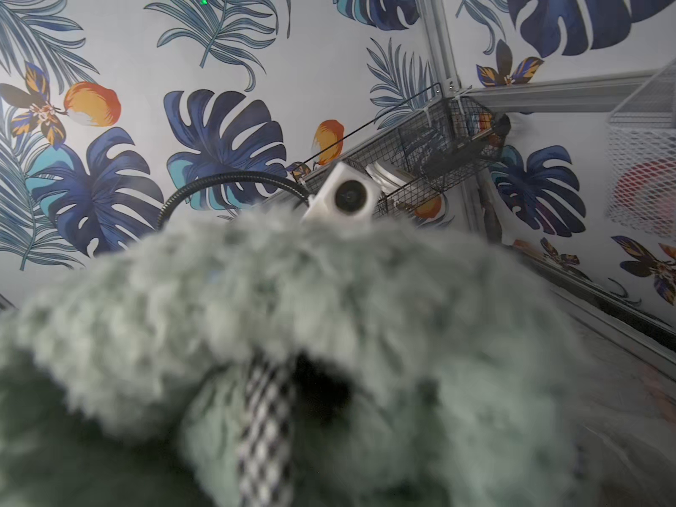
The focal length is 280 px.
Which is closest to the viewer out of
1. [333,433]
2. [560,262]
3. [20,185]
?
[333,433]

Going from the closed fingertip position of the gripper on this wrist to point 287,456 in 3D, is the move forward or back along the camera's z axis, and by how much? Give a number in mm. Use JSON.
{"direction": "back", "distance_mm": 39}

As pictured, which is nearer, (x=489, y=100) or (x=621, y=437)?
(x=621, y=437)

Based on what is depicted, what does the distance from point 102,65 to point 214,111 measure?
0.633 feet

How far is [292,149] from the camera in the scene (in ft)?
1.981

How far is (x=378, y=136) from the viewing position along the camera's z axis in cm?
63.1

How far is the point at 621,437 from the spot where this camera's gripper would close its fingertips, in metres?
0.564

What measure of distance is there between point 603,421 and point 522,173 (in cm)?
40.7

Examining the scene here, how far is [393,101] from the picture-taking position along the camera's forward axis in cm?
63.1

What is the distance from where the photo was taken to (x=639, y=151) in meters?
0.286

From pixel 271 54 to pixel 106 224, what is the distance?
464 mm

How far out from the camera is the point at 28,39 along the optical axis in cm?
40.4

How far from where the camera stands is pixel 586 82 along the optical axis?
41.0cm

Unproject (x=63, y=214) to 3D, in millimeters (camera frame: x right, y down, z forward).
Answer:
(-550, -72, 509)

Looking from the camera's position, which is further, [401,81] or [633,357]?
[401,81]

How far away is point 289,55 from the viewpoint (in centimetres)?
53.7

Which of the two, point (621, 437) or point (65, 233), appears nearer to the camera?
point (621, 437)

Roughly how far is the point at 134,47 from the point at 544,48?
0.653 metres

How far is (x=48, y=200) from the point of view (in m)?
0.491

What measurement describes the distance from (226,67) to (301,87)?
0.147m

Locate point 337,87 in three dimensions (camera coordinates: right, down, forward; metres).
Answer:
(-0.004, -0.321, 0.586)

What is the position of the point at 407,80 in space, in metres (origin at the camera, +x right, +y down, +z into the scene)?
(0.146, -0.347, 0.624)

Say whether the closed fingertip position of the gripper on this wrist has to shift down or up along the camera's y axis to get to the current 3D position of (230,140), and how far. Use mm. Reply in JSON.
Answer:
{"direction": "up", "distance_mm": 266}

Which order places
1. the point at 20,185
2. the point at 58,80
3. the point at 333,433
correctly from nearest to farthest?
the point at 333,433, the point at 58,80, the point at 20,185

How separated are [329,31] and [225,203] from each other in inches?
15.00

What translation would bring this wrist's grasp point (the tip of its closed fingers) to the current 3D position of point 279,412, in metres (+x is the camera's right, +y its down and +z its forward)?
(-0.002, -0.018, -0.037)

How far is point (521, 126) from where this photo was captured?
1.770 feet
